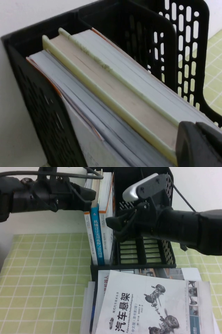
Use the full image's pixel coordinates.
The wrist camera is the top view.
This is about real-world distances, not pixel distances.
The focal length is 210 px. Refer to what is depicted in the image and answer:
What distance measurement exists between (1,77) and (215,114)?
0.39 metres

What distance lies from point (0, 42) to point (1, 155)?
0.19m

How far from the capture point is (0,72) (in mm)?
286

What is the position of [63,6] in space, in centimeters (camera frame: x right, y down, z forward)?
(-7.5, -12.4, 33.2)

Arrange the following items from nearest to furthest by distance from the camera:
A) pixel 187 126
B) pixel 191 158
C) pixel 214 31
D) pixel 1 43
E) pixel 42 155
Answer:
1. pixel 191 158
2. pixel 187 126
3. pixel 1 43
4. pixel 42 155
5. pixel 214 31

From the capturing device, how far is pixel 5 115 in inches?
12.57

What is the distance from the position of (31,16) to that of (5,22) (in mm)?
37

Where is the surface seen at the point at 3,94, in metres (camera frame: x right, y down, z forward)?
(-0.153, 0.013, 0.301)

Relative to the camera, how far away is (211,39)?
2.646 ft

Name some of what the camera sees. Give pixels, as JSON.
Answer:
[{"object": "book holder", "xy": [163, 45]}]

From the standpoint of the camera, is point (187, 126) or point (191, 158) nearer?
point (191, 158)

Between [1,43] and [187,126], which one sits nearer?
[187,126]

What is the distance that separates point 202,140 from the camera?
91 mm

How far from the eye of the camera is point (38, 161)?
428mm

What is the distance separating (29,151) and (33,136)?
0.112ft

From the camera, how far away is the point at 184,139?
101 millimetres

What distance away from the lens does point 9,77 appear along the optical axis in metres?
0.30

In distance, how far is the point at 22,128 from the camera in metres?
0.35
